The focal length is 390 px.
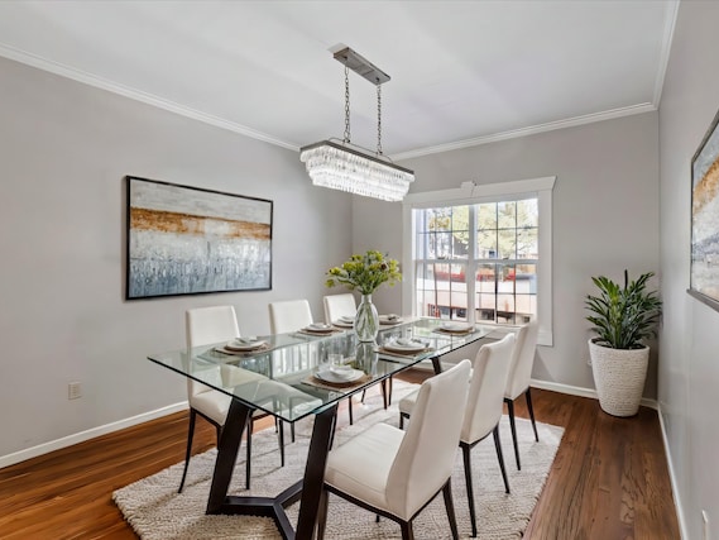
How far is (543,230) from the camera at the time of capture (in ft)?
12.5

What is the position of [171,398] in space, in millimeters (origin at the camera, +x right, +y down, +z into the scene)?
(-1637, 1121, 3353)

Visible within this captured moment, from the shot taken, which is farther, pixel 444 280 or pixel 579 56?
pixel 444 280

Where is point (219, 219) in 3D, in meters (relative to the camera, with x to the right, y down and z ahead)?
(-1.32, -0.47, 3.62)

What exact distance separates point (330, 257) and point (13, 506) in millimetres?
3510

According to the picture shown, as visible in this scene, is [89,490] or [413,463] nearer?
[413,463]

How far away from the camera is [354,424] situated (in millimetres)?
3086

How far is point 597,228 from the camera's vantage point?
3.53m

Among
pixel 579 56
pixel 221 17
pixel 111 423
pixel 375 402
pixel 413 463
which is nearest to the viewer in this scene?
pixel 413 463

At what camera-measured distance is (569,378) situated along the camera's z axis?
3.70 meters

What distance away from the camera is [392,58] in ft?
8.27

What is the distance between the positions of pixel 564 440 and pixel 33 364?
3.71 metres

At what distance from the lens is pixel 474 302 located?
431 cm

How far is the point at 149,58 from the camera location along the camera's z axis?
8.41 ft

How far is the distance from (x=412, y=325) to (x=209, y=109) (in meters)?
2.57

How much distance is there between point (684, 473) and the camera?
72.1 inches

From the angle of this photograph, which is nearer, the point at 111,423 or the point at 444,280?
the point at 111,423

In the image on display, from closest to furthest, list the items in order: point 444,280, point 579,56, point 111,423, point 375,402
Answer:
1. point 579,56
2. point 111,423
3. point 375,402
4. point 444,280

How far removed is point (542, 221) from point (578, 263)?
0.52 m

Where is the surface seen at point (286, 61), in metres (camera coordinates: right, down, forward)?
(-0.49, -1.39, 2.57)

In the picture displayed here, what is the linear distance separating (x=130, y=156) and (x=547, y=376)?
4.23m

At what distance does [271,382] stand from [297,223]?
289cm

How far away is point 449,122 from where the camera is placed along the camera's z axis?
366cm
